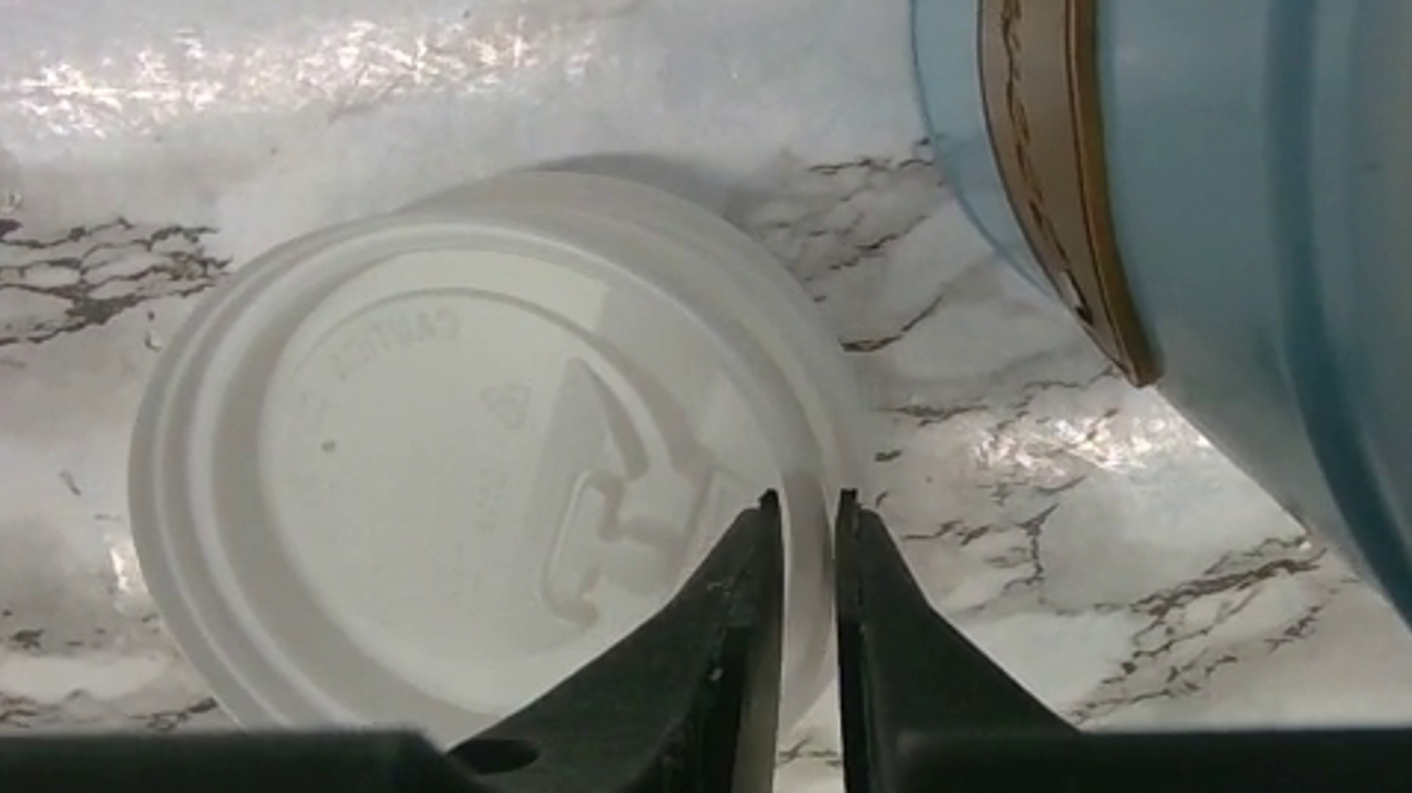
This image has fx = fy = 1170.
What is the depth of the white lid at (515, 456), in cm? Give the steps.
Physical size ≈ 11.0 cm
Endpoints: (134, 483), (857, 432)
Size in pixels = √((857 - 134)² + (483 - 432)²) = 725 px
Distance from the camera = focal length · physical size / size in pixels = 1170 · 11.0 / 725 = 17.8 cm
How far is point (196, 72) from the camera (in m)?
0.17
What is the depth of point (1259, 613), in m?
0.22
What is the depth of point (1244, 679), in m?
0.22
